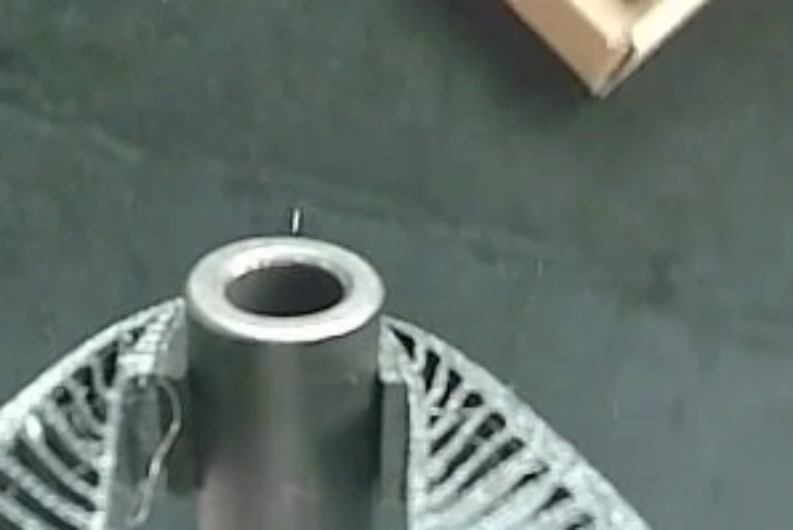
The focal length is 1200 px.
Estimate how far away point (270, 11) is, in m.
0.380
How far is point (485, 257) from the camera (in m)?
0.356
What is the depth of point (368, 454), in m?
0.125
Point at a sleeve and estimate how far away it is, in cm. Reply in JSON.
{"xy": [286, 470], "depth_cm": 12.1}
